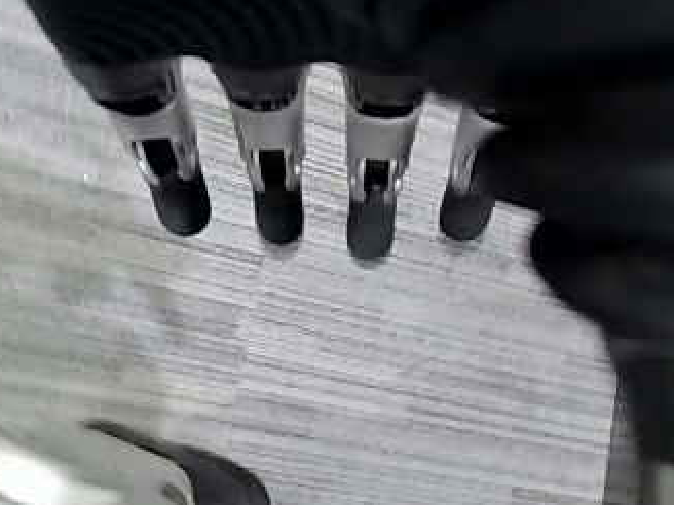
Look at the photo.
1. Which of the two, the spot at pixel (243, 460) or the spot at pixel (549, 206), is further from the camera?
The spot at pixel (243, 460)
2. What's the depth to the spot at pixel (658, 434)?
Roughly 6.8 centimetres
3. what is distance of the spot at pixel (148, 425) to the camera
Roughly 58.2 centimetres
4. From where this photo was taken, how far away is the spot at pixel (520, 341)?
Roughly 68.0 centimetres
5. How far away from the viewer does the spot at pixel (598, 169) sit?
Roughly 6.4 centimetres
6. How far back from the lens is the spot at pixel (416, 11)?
Roughly 7.0 centimetres
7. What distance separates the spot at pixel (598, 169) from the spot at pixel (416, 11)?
Roughly 2.5 centimetres
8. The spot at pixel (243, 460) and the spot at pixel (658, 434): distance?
Roughly 56.9 centimetres
